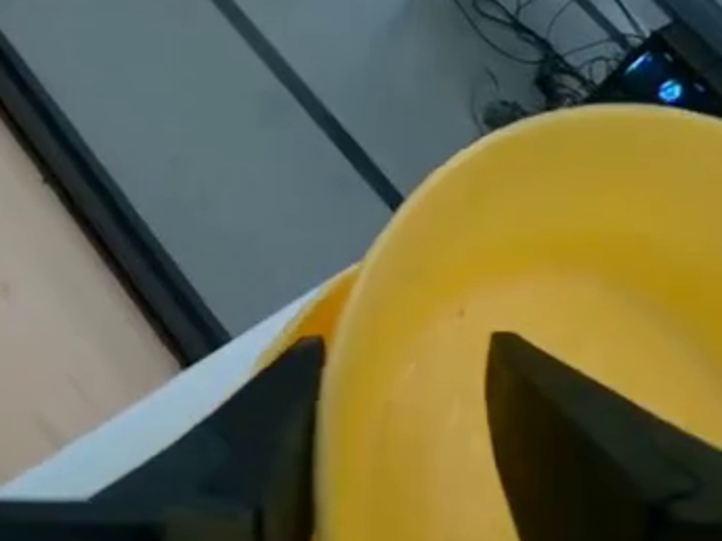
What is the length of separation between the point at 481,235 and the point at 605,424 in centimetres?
5.6

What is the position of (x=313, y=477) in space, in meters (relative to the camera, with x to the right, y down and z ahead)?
(-0.006, 0.025, 0.084)

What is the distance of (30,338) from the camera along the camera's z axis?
284 mm

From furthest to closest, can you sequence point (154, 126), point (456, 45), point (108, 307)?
point (456, 45) > point (154, 126) > point (108, 307)

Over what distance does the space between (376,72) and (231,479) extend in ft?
6.623

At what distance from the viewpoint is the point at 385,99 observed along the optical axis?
1.941m

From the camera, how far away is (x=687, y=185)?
0.129m

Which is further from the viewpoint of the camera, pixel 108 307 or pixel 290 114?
pixel 290 114

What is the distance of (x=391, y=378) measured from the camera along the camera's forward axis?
0.121 metres

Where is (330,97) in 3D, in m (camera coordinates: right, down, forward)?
(-0.084, -0.470, 1.826)

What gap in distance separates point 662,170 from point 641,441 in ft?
0.237

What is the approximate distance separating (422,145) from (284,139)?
1.458ft

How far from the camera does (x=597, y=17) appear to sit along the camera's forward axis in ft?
7.763

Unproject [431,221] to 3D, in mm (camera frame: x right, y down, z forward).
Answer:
(11, -8, 112)

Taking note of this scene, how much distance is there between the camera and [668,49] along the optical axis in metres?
1.983

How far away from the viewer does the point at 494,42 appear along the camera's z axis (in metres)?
2.419

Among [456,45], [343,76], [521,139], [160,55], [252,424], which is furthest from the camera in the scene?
[456,45]

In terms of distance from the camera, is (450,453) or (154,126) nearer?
(450,453)

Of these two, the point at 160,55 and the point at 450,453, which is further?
the point at 160,55

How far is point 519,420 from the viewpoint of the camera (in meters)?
0.091

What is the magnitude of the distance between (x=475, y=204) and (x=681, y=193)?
0.042 meters

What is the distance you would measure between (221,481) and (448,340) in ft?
0.244

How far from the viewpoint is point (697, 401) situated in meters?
0.142
